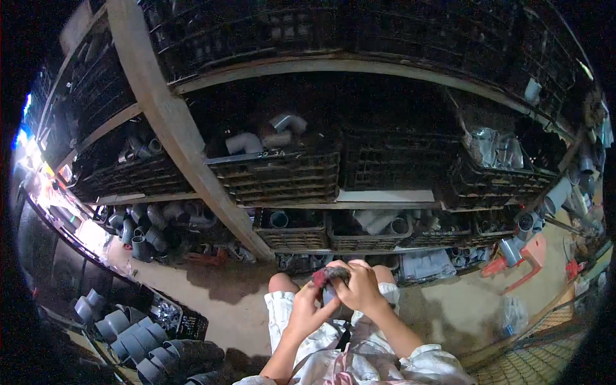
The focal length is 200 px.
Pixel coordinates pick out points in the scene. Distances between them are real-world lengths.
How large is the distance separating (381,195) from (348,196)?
0.313 feet

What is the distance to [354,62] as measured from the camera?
0.242m

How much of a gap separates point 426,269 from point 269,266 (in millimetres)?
809

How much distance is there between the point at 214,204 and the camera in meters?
0.588

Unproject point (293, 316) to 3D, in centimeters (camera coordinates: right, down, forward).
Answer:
(-4.2, 21.6, 29.3)

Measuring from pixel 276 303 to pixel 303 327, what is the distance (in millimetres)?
313

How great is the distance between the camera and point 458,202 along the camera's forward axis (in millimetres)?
473

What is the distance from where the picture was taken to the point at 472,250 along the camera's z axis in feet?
2.670

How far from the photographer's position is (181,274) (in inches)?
41.19

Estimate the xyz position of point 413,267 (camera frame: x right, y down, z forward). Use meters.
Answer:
(0.479, 0.372, 0.854)

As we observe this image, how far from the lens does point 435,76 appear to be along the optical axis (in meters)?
0.239

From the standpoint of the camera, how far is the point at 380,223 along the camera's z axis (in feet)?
2.196

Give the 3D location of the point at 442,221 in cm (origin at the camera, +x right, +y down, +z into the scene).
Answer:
(54.0, 12.4, 73.0)

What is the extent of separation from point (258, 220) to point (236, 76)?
567 millimetres

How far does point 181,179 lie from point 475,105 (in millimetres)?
853

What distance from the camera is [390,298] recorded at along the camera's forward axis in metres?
0.527

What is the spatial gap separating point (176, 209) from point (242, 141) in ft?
1.666

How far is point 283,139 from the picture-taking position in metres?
0.448
